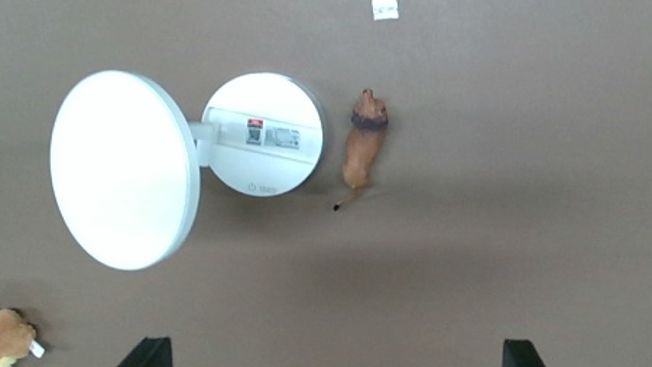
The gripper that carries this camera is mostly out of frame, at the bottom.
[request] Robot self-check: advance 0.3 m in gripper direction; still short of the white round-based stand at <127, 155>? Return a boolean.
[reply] false
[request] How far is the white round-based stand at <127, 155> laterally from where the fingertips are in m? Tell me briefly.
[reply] Maybe 0.134 m left.
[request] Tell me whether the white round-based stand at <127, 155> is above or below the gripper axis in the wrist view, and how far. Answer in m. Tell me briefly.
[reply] Around 0.039 m up, I think.
